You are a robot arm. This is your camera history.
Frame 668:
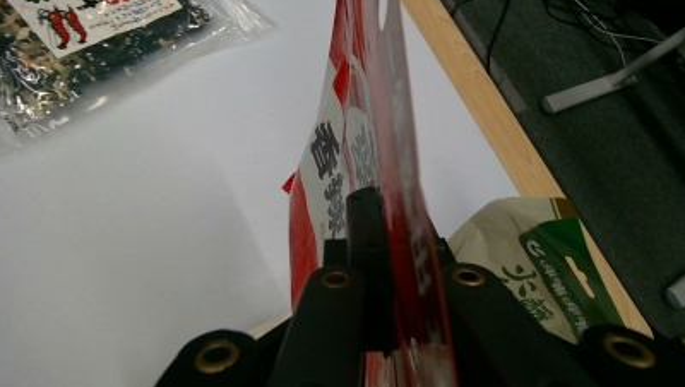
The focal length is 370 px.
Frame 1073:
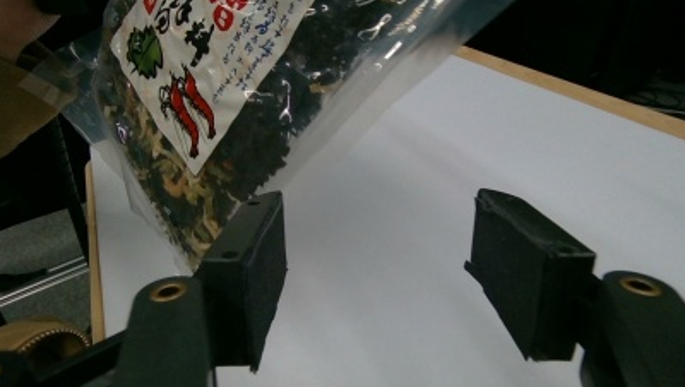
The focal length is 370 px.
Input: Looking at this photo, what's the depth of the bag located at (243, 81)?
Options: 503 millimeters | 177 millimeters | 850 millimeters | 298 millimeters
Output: 177 millimeters
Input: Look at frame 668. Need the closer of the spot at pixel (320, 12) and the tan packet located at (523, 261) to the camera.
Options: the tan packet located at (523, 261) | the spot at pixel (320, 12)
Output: the tan packet located at (523, 261)
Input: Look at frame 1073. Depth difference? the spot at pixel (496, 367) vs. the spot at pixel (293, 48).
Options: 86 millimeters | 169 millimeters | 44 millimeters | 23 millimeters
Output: 44 millimeters
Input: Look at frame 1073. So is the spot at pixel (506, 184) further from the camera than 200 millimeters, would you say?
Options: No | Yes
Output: Yes
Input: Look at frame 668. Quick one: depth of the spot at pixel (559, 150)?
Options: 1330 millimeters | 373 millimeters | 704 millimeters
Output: 1330 millimeters
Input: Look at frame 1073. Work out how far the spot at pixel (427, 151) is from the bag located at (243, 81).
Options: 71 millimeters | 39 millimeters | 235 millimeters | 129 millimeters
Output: 235 millimeters
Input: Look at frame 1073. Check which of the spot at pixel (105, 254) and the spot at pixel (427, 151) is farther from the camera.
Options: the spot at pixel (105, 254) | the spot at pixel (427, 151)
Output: the spot at pixel (427, 151)
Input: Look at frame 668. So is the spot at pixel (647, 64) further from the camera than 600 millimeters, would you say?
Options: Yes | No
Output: Yes
